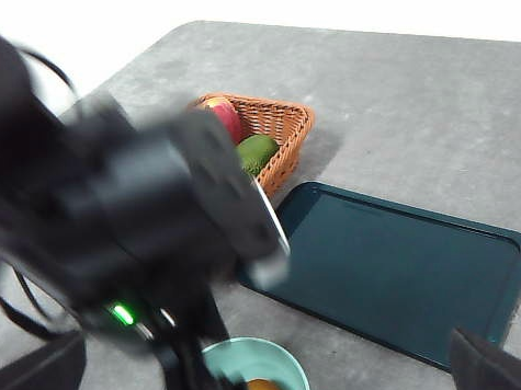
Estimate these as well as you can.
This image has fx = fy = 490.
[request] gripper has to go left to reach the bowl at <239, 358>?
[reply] Yes
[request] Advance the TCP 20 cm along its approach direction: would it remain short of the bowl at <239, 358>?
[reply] Yes
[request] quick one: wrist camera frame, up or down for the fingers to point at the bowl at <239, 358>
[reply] Move the hand down.
